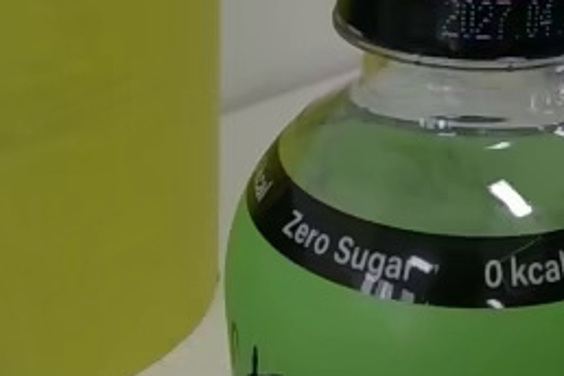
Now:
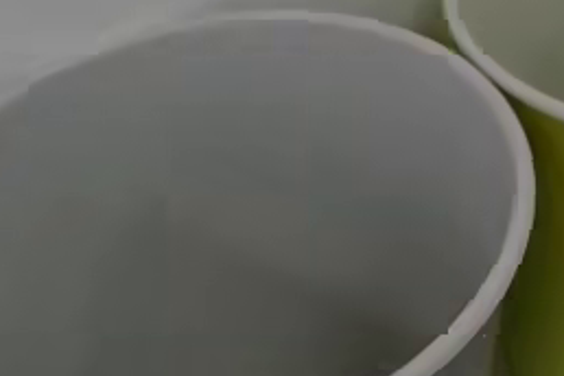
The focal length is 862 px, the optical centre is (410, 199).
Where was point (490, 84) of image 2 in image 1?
out of view
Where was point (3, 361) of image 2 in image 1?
out of view
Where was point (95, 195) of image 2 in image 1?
out of view
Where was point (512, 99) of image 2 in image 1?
out of view
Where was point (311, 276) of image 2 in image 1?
out of view
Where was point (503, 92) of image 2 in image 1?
out of view
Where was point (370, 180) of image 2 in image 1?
out of view
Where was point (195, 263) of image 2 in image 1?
out of view
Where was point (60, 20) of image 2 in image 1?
out of view
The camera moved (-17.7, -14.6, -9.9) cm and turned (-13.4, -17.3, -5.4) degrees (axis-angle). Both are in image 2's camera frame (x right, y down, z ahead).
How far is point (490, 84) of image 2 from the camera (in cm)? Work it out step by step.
Match in image 1: out of view, so can't triangulate
Estimated depth ≈ 30.1 cm
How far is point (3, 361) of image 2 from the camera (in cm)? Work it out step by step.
Match in image 1: out of view, so can't triangulate
Estimated depth ≈ 30.8 cm
